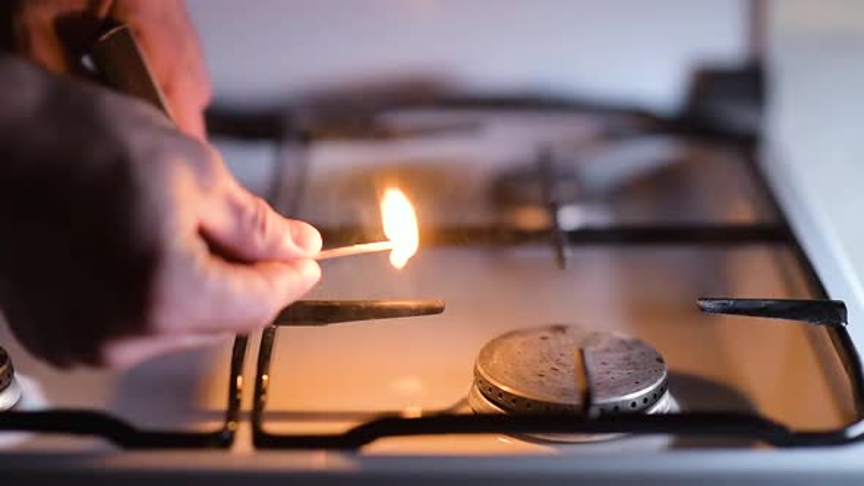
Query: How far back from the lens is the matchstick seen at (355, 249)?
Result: 23.2 inches
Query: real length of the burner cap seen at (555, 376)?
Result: 2.9 inches
